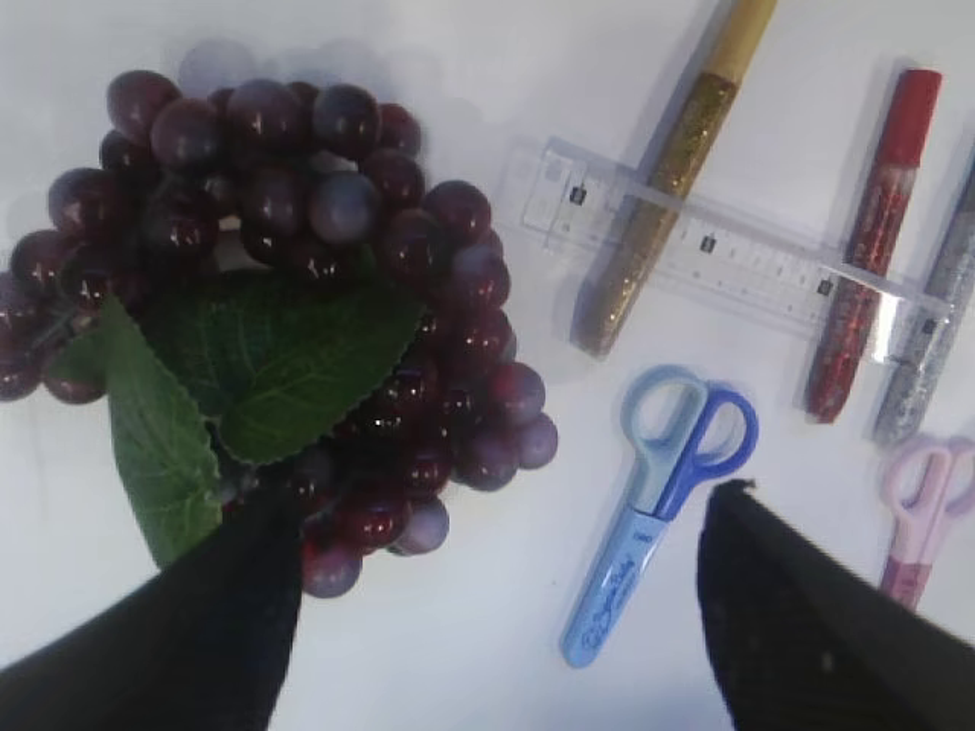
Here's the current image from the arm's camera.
Question: how far to strafe and how far to raise or lower to aim at the green leaf at (357, 334)
[centimetres] Positive means left and up.
Answer: (3.5, 0.8)

Question: What left-right shift would put the TCP in line with the grape at (140, 95) (centimetres)? Count left as positive.
Answer: 8.9

Question: Tell me whether the jaws would still fall short of the grape at (140, 95) once pushed 20 cm along their axis.
Answer: no

Question: wrist camera vertical offset from the gripper axis to the grape at (140, 95)
[centimetres] Use signs: + is up.
Answer: 6.2

Question: How much more forward travel do the fingers need to be level with the green leaf at (357, 334) (centimetres)?
Answer: 7.2

